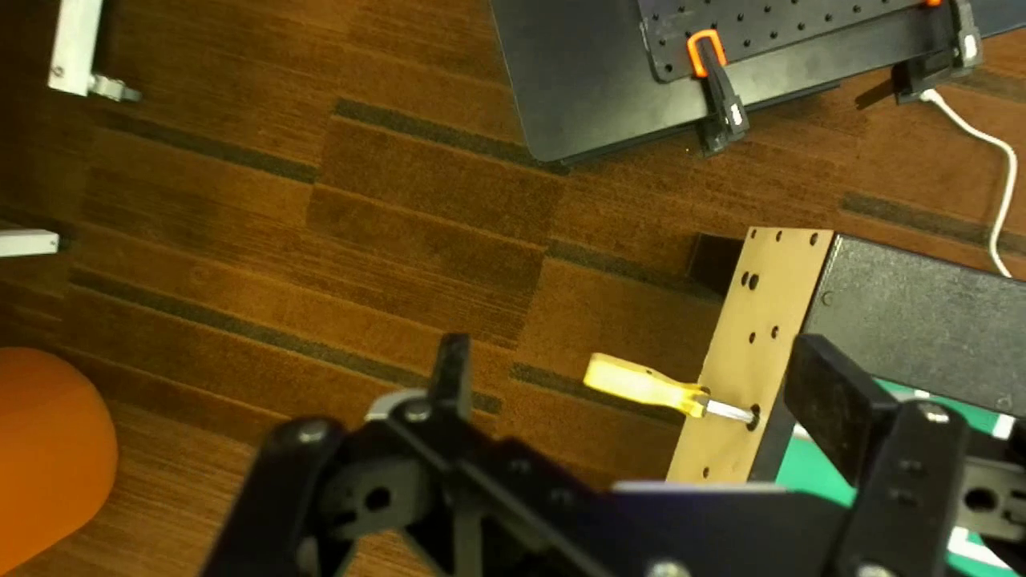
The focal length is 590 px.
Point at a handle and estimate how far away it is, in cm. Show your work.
Position in the image: (641, 384)
Edge pixels: (587, 368), (706, 404)
Span in the image = √((706 − 587)² + (404 − 368)²) = 124 px
Real span ≈ 12.6 cm
Distance = focal length × real span ÷ span in the image = 590 × 12.6 ÷ 124 = 60.0 cm
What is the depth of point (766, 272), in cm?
66.0
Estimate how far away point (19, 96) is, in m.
1.706
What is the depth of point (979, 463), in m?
0.111
